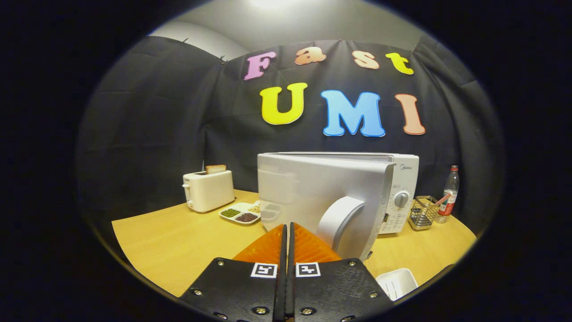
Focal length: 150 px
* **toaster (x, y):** (208, 189)
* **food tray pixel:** (240, 213)
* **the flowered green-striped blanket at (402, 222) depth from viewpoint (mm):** Not found.
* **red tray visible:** No.
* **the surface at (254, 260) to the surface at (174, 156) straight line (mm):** 968
